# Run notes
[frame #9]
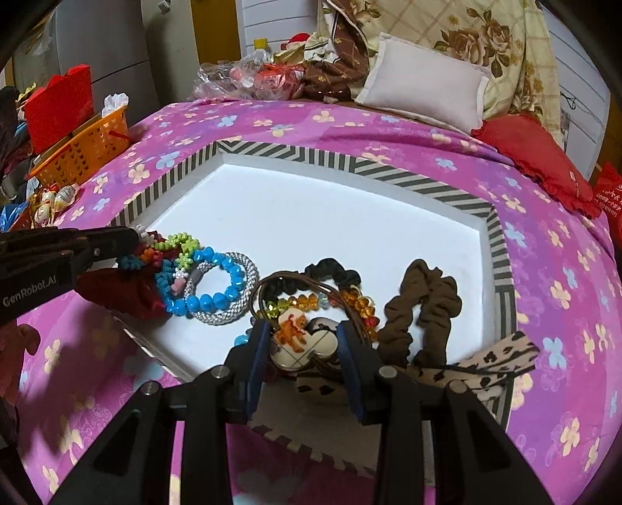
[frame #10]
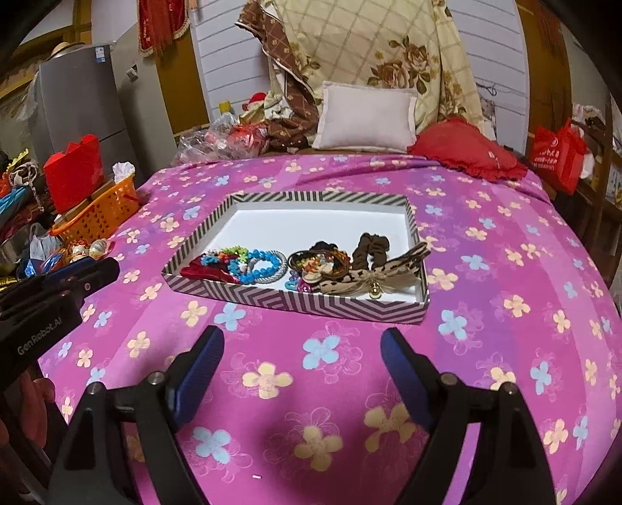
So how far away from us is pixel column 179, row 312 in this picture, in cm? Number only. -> 27.3
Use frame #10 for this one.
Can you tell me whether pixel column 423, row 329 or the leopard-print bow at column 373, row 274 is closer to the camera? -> pixel column 423, row 329
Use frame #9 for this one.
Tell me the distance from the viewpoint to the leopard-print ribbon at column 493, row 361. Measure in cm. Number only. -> 8.2
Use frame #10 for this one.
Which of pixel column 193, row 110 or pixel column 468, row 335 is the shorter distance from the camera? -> pixel column 468, row 335
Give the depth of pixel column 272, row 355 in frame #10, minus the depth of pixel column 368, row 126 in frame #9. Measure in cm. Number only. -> -13.0
